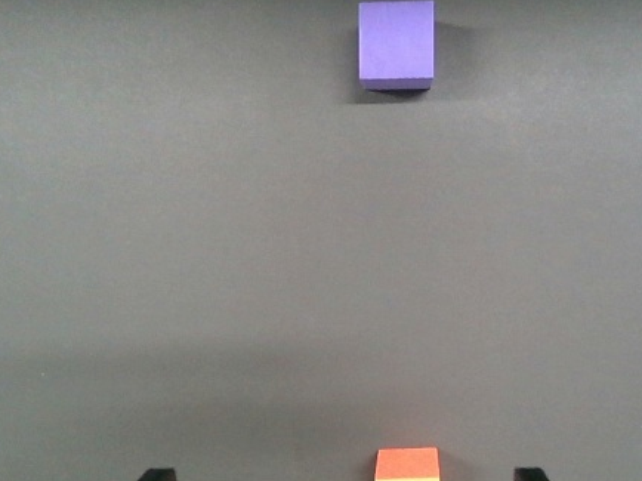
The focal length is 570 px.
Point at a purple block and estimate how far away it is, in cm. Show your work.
Position in the image: (395, 28)
Edges: (396, 2), (396, 89)
Size in the image = 89 - 2 = 87 px
Actual size ~ 6.8 cm
Distance from the camera = focal length * actual size / size in the image = 570 * 6.8 / 87 = 44.6 cm
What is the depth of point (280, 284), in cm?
56.4
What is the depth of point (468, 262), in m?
0.548
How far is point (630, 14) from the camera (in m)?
0.499
